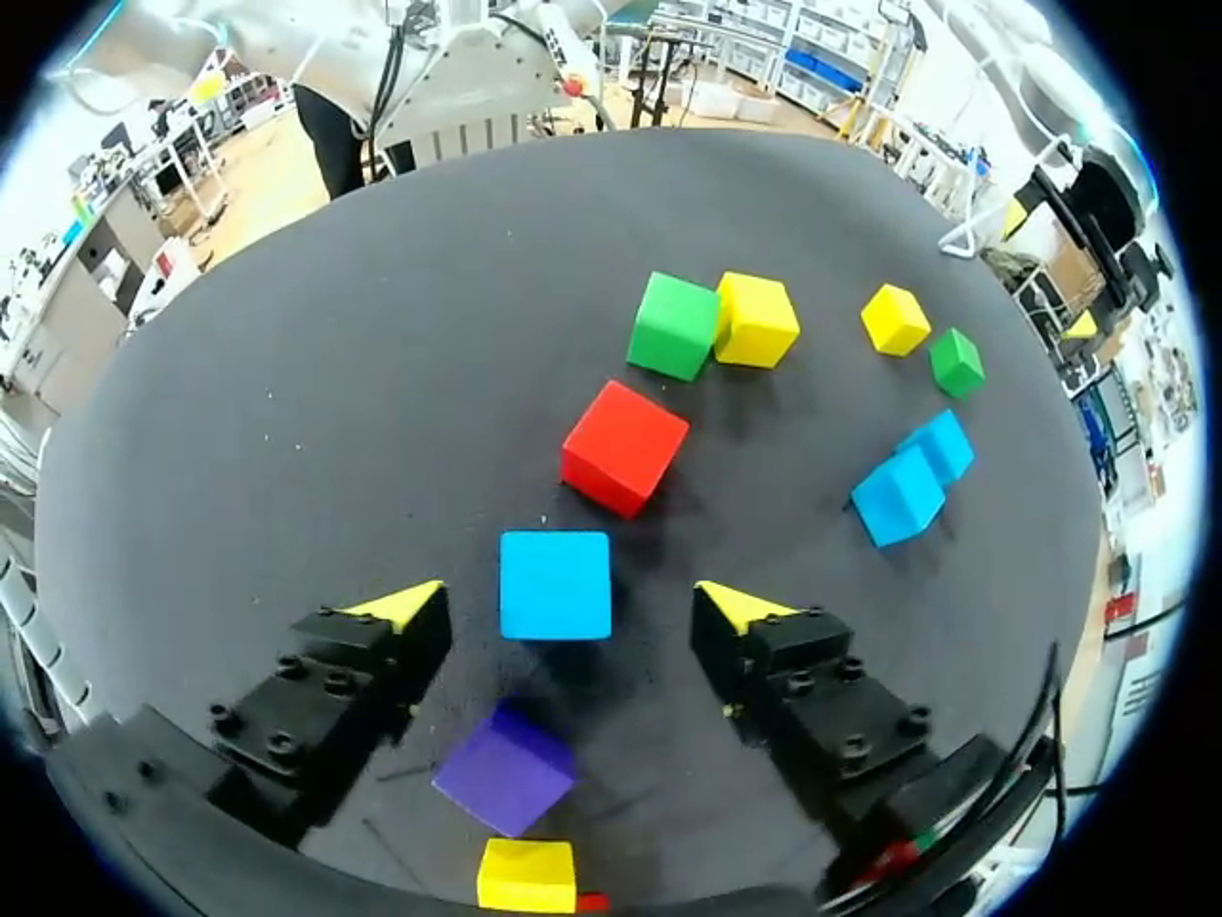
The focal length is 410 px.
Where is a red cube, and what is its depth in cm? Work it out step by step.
Location: (617, 453)
Edge pixels: (577, 424), (661, 473)
Apparent size = sqrt((661 - 577)**2 + (473 - 424)**2) = 97 px
Physical size ~ 2.9 cm
Distance = focal length * physical size / apparent size = 410 * 2.9 / 97 = 12.3 cm
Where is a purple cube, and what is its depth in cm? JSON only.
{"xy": [506, 774], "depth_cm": 8.0}
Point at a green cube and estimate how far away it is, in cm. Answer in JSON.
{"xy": [676, 316], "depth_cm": 14.4}
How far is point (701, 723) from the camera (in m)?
0.113
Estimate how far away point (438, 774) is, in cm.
7.8
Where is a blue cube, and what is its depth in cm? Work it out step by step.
Location: (554, 572)
Edge pixels: (501, 585), (610, 585)
Apparent size = 610 - 501 = 109 px
Physical size ~ 2.9 cm
Distance = focal length * physical size / apparent size = 410 * 2.9 / 109 = 10.9 cm
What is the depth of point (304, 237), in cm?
20.0
